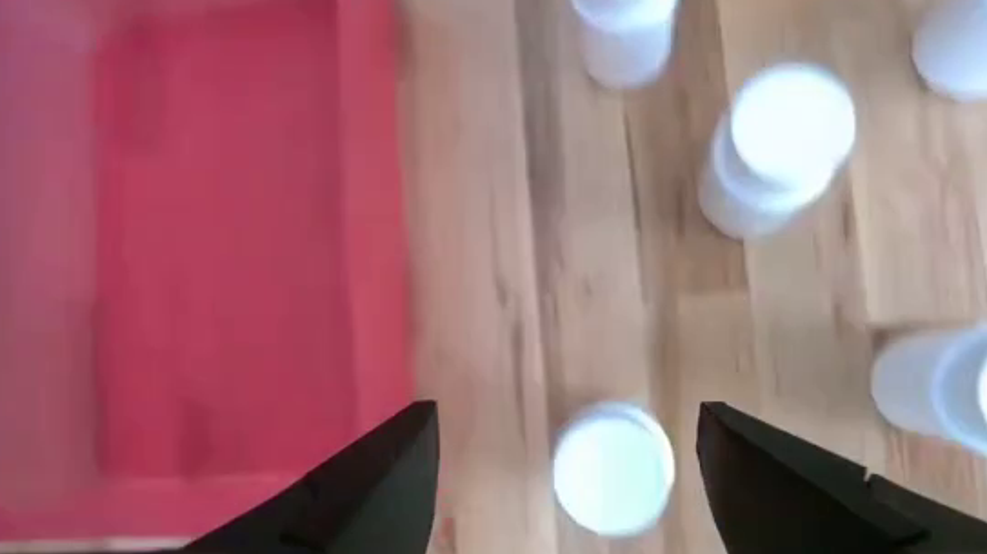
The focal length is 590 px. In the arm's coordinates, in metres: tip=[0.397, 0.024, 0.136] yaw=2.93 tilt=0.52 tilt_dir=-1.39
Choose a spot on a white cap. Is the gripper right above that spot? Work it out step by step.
White cap: at (613, 474)
Where the gripper would land: (605, 410)
Error right in the picture ≈ 0.002 m
Error up in the picture ≈ -0.020 m
Picture right, in the arm's axes = (cos(yaw), sin(yaw)) = (cos(2.93), sin(2.93)) = (-0.978, 0.210)
Picture up, in the arm's axes = (-sin(yaw), cos(yaw)) = (-0.210, -0.978)
Move = error right × picture right + error up × picture up = 0.002 × (-0.978, 0.210) + (-0.020) × (-0.210, -0.978) = (0.002, 0.020) m
Target = tip + move = (0.397, 0.024) + (0.002, 0.020) = (0.399, 0.044) m
Length of the move = √(0.002² + 0.020²) = 0.02010 m
Lined up (within 0.02 m)? 0.02010 ≥ 0.02, so no
